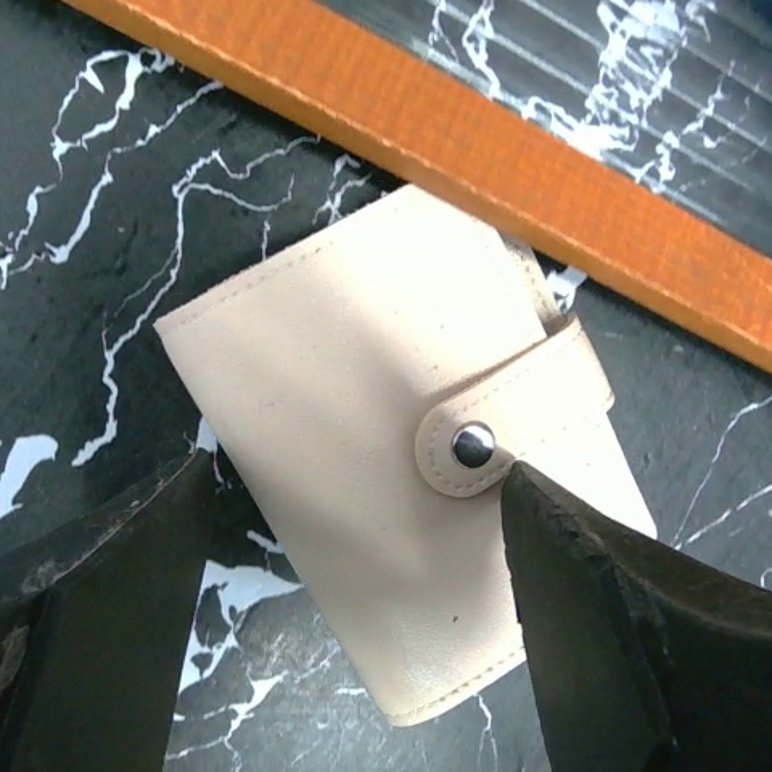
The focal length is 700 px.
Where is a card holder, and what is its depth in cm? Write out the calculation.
Location: (386, 362)
Edges: (276, 531), (589, 343)
Size in pixels = √((589 - 276)² + (531 - 343)²) = 365 px
Actual size ≈ 7.4 cm
Distance = focal length · actual size / size in pixels = 700 · 7.4 / 365 = 14.2 cm
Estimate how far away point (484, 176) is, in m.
0.13
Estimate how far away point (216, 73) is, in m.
0.13
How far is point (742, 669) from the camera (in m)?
0.06
